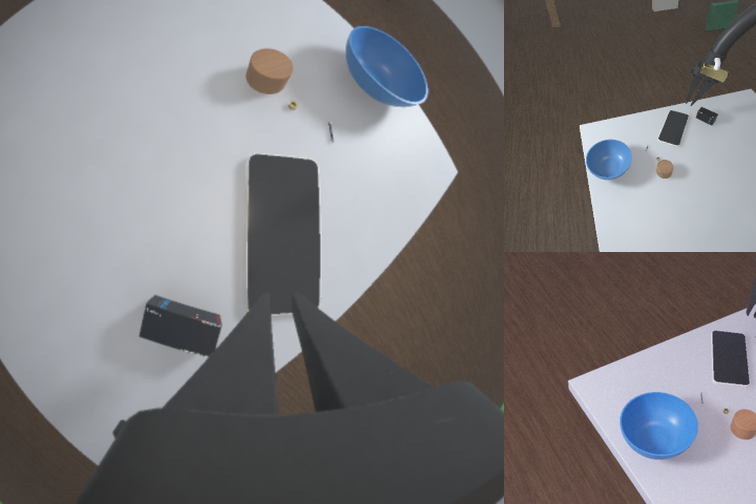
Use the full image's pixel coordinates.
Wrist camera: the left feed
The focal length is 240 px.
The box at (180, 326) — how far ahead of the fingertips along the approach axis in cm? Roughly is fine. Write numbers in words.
three centimetres

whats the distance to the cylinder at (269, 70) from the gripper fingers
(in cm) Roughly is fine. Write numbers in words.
twenty-two centimetres

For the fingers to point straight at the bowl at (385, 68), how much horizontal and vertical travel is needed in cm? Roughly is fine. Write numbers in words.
eighteen centimetres to the right, twenty-eight centimetres up

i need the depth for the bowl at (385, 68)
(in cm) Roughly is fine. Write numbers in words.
twenty-nine centimetres

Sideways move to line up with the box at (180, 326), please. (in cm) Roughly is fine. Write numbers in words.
eight centimetres to the left

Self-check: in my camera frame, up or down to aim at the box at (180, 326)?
down

